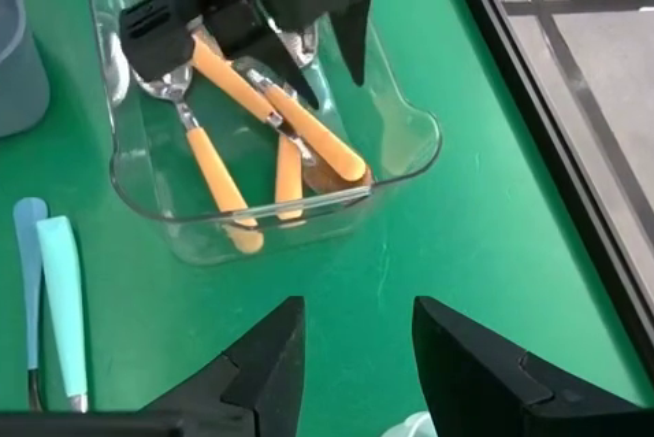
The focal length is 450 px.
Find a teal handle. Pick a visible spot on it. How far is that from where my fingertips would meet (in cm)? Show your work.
Where the fingertips would meet: at (370, 320), depth ≈ 10.9 cm
Teal handle: at (54, 228), depth ≈ 27.5 cm
Ahead = object depth − fingertip depth = 27.5 − 10.9 = 16.6 cm
Right of the fingertips ≈ -18.0 cm
Down from the fingertips ≈ -2.8 cm
Total distance = √(ahead² + right² + down²) = √(16.6² + (-18.0)² + (-2.8)²) = 24.6 cm
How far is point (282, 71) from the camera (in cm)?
25.8
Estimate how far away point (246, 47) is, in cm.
23.4
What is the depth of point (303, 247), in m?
0.317
